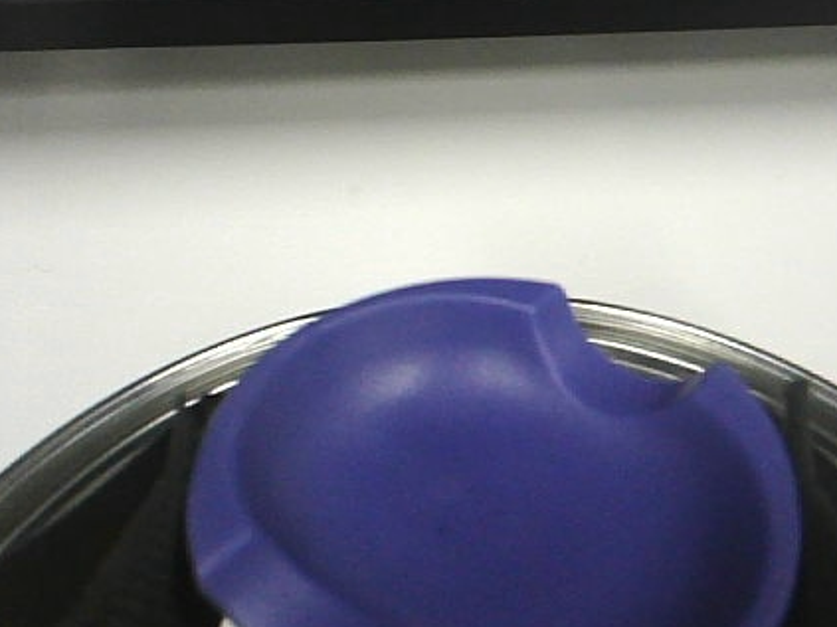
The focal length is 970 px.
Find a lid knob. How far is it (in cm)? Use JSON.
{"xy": [487, 515], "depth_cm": 10.3}
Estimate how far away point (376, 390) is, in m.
0.113
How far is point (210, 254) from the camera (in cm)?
41.3
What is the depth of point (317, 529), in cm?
9.9
